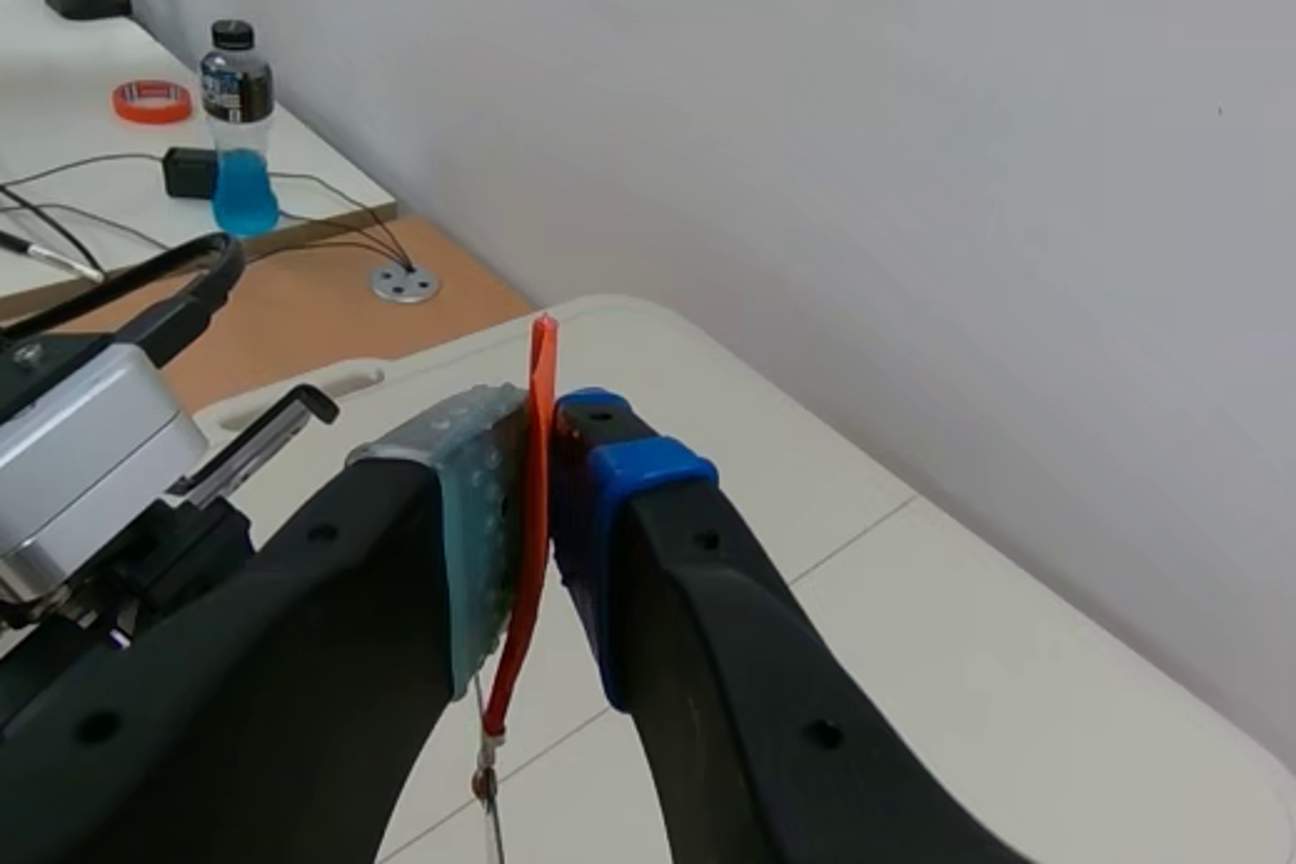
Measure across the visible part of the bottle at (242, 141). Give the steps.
Real span ≈ 22.1 cm
Endpoints: (230, 20), (252, 233)
Apparent span = √((252 − 230)² + (233 − 20)²) = 214 px
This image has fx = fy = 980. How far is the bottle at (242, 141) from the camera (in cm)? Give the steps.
Depth = focal length × real span ÷ apparent span = 980 × 22.1 ÷ 214 = 101.2 cm
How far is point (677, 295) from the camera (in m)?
0.89
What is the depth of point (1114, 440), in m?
0.64
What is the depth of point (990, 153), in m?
0.64
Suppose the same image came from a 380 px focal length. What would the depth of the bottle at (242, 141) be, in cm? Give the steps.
Depth = focal length × real span ÷ apparent span = 380 × 22.1 ÷ 214 = 39.2 cm
